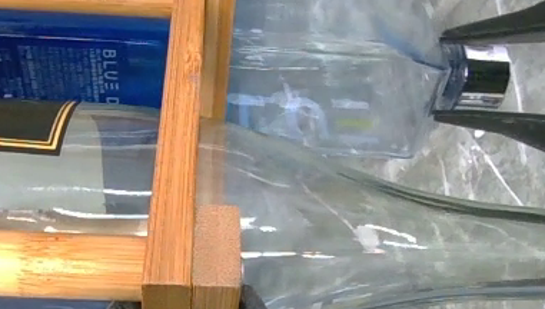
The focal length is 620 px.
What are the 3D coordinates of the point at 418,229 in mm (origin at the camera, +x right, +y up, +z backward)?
(46, -24, -198)

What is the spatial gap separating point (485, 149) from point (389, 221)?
193 millimetres

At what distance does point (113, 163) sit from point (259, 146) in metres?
0.05

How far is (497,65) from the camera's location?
267mm

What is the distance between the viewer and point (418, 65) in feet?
0.87

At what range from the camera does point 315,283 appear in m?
0.19

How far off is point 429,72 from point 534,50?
14.3 cm

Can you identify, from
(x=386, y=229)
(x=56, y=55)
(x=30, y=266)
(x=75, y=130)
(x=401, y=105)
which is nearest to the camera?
(x=30, y=266)

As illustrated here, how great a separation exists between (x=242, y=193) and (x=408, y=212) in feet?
0.18

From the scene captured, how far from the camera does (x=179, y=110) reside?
0.455ft

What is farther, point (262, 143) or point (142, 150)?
point (262, 143)

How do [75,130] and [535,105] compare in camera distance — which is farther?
[535,105]

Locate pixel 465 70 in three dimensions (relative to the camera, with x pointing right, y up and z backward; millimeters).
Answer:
(78, 33, -263)

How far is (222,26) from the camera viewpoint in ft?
0.62

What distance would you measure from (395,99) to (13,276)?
192 mm

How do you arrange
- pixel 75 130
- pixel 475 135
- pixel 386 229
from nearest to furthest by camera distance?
pixel 75 130 → pixel 386 229 → pixel 475 135

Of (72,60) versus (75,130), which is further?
(72,60)

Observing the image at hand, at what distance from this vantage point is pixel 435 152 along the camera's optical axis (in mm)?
365

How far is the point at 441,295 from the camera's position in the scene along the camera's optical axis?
0.20 metres

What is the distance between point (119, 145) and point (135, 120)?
0.036 ft

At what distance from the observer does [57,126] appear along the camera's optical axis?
16.3 centimetres

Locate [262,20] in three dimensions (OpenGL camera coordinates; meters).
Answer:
(-0.005, 0.056, -0.268)

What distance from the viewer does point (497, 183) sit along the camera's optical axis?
369mm
